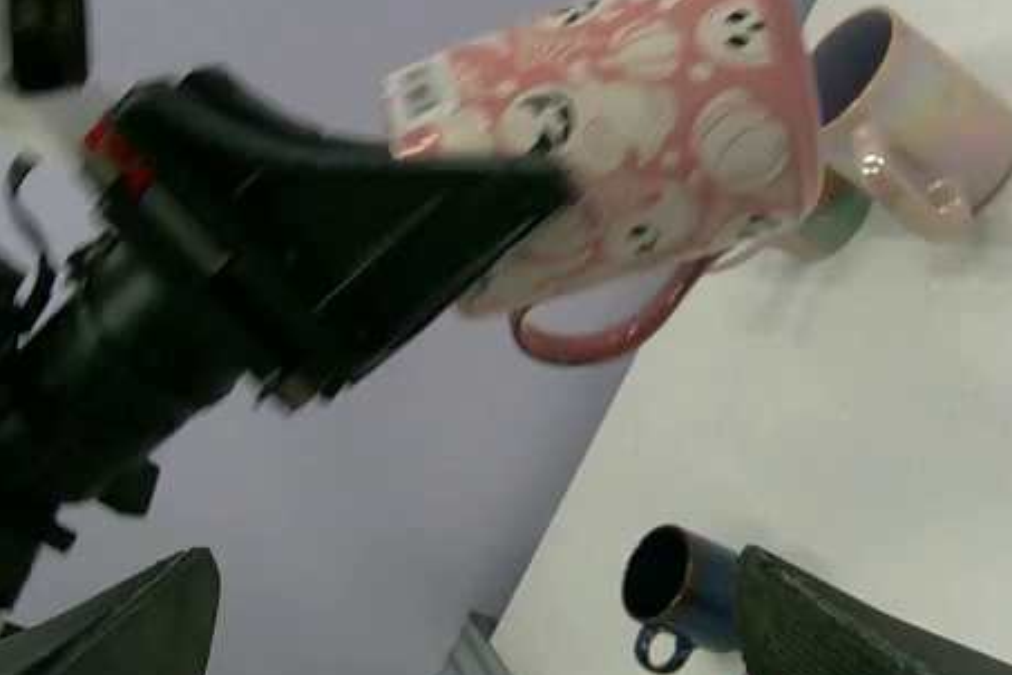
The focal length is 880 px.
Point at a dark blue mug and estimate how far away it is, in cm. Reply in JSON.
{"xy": [680, 575], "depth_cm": 54.3}
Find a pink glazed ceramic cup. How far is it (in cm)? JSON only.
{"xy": [666, 86], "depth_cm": 22.4}
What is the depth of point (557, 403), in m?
0.86
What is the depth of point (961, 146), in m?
0.49
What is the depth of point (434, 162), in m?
0.24
